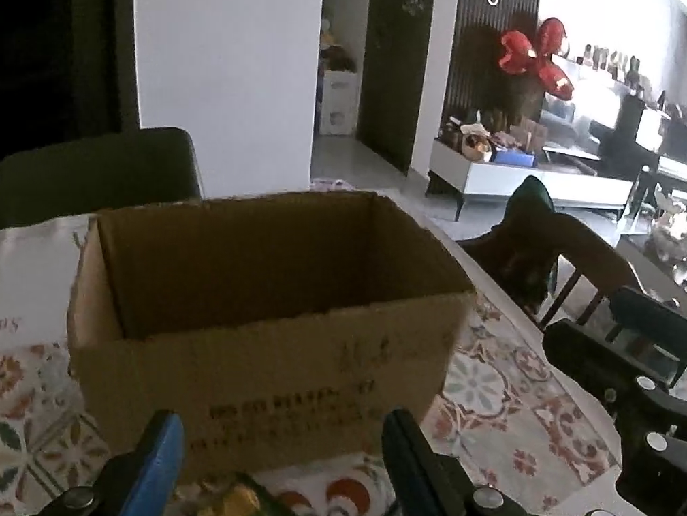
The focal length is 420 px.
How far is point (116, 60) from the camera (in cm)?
104.4
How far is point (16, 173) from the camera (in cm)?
56.3
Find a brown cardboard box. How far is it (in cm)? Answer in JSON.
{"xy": [281, 322], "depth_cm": 19.9}
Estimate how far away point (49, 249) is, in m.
0.529
